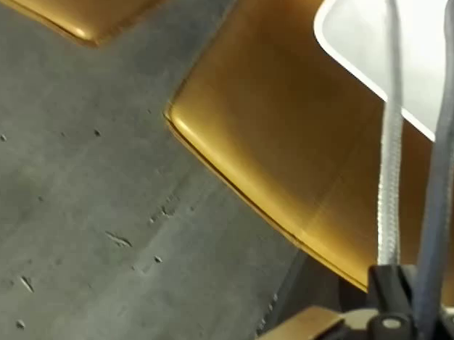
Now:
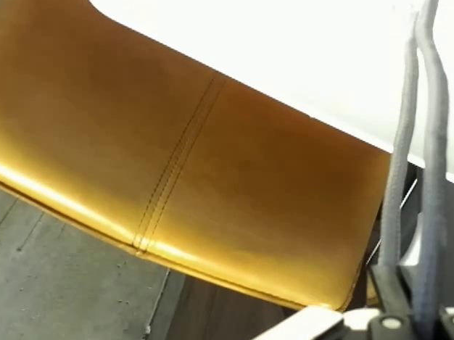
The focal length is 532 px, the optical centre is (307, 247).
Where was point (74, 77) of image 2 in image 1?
[278, 87]
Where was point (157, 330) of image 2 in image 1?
[280, 299]
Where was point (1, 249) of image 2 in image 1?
[180, 206]
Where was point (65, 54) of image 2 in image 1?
[275, 66]
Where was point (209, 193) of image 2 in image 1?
[359, 206]
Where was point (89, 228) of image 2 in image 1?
[265, 214]
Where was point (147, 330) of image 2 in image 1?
[274, 297]
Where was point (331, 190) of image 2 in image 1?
[453, 225]
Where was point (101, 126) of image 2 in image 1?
[290, 133]
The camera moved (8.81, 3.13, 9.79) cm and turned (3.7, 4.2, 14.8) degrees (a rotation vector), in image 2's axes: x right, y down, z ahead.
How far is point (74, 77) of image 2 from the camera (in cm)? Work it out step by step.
Match in image 1: (278, 87)
Lens distortion: small
With the camera's turn undone = (278, 87) rotated by (-3.7, -4.2, -14.8) degrees = (205, 140)
Shift in x = 205 − 74 = 131 px
Pixels from centre = 205 − 307 = -102 px
Depth = (focal length × move right − pixels from centre × move ahead) ÷ shift = (532 × 8.81 − (-102) × 9.79) ÷ 131 = (4686.92 − (-998.58)) ÷ 131 = 5685.5 ÷ 131 = 43.4 cm
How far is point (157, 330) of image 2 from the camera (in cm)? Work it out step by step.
Match in image 1: (280, 299)
Lens distortion: small
With the camera's turn undone = (280, 299) rotated by (-3.7, -4.2, -14.8) degrees = (260, 344)
Shift in x = 260 − 157 = 103 px
Pixels from centre = 260 − 307 = -47 px
Depth = (focal length × move right − pixels from centre × move ahead) ÷ shift = (532 × 8.81 − (-47) × 9.79) ÷ 103 = (4686.92 − (-460.13)) ÷ 103 = 5147.05 ÷ 103 = 50.0 cm
